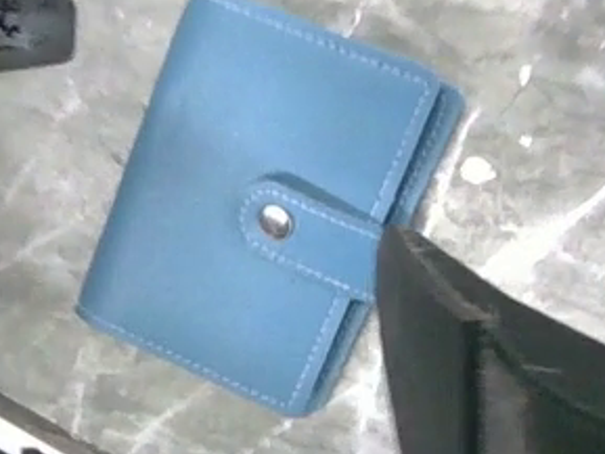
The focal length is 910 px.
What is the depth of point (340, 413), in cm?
26.9
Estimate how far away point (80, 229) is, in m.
0.283
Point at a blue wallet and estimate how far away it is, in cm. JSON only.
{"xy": [289, 145], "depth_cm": 24.5}
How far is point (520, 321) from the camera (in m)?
0.100
